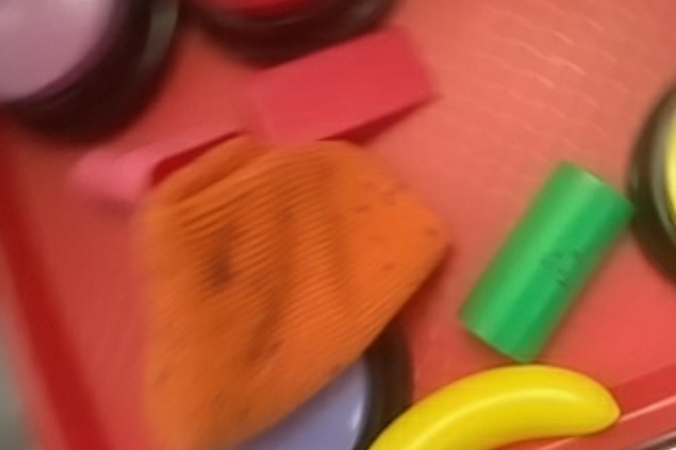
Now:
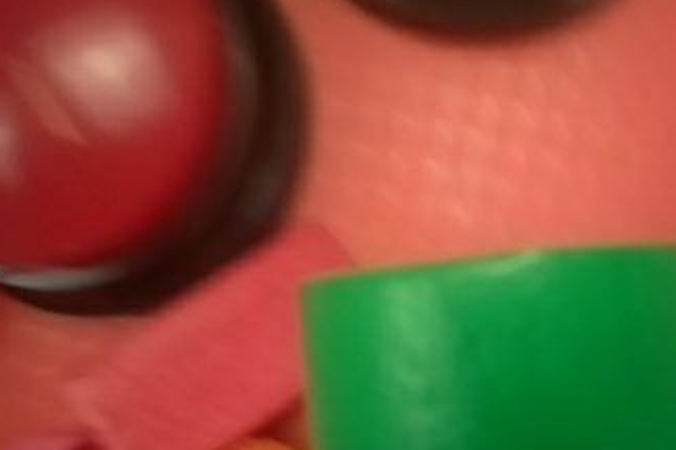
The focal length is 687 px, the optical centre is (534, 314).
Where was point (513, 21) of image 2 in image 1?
out of view
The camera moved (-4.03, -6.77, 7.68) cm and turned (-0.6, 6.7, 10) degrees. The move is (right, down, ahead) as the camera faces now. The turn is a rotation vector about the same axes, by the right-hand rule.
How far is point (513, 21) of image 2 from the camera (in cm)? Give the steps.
In image 1: out of view, so can't triangulate
Depth by eye ≈ 14.5 cm
